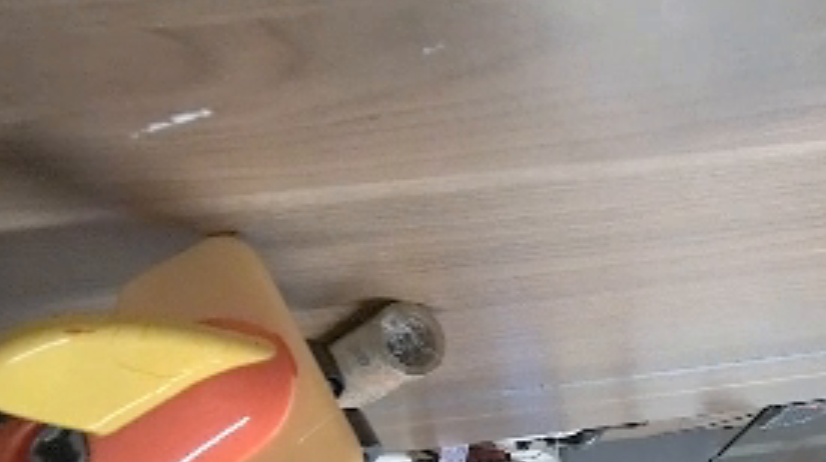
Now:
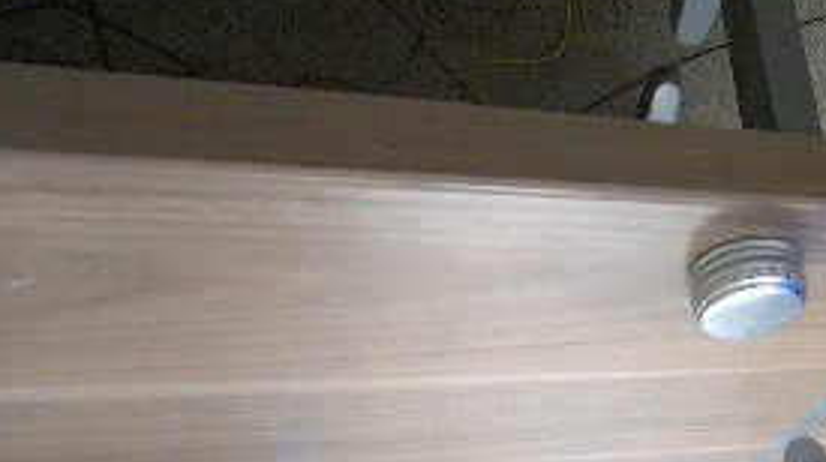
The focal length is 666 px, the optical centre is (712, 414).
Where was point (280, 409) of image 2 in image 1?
[602, 196]
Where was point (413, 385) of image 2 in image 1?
[730, 159]
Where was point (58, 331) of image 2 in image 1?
[447, 109]
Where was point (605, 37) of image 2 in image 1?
out of view
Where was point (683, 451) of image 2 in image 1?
out of view
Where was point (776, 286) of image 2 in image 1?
out of view
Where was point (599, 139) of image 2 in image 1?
out of view
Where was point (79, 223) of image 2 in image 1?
out of view
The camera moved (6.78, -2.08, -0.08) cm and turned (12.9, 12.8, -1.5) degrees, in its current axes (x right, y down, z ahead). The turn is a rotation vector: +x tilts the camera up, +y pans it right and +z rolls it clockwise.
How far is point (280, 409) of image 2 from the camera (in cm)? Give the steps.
Match in image 1: (602, 196)
Lens distortion: small, but non-square pixels can throw off triangulation
Depth by eye ~ 26.2 cm
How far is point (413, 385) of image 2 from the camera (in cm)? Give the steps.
Match in image 1: (730, 159)
Lens distortion: small, but non-square pixels can throw off triangulation
Depth by eye ~ 26.1 cm
